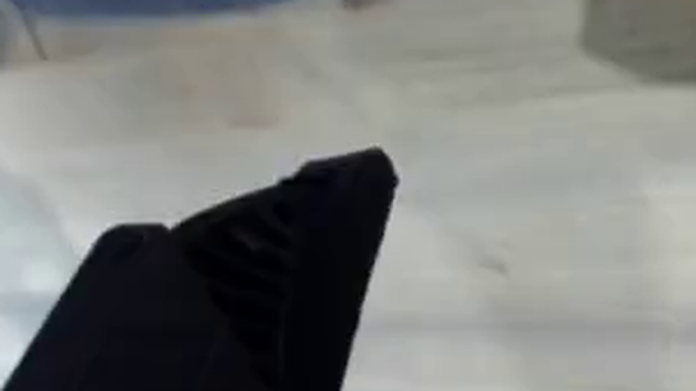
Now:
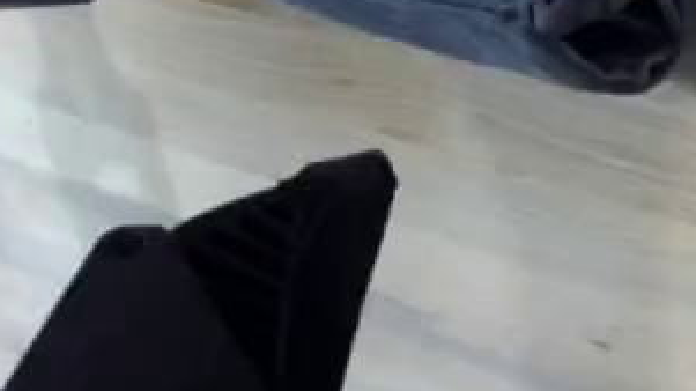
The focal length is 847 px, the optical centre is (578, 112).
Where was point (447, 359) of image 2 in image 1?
[370, 344]
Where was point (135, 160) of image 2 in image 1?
[47, 250]
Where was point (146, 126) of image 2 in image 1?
[45, 211]
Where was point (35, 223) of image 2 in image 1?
out of view
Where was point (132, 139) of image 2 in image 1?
[39, 230]
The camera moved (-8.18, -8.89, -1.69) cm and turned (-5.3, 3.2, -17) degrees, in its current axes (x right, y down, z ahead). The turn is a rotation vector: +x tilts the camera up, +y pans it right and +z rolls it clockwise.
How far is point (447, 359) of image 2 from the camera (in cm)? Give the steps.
In image 1: (370, 344)
Lens distortion: small
With the camera's turn undone = (370, 344) rotated by (5.3, -3.2, 17) degrees = (276, 189)
Parallax in x = 276 - 447 = -171 px
Pixels from centre = 276 - 578 = -302 px
Depth = (focal length * move right - pixels from centre * move ahead) / parallax = (847 * (-8.18) - (-302) * (-1.69)) / (-171) = (-6928.46 - 510.38) / (-171) = -7438.84 / (-171) = 43.5 cm
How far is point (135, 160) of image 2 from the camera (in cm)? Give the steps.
In image 1: (47, 250)
Lens distortion: small
With the camera's turn undone = (47, 250) rotated by (5.3, -3.2, 17) degrees = (-26, 2)
Parallax in x = -26 - 135 = -161 px
Pixels from centre = -26 - 578 = -604 px
Depth = (focal length * move right - pixels from centre * move ahead) / parallax = (847 * (-8.18) - (-604) * (-1.69)) / (-161) = (-6928.46 - 1020.76) / (-161) = -7949.22 / (-161) = 49.4 cm
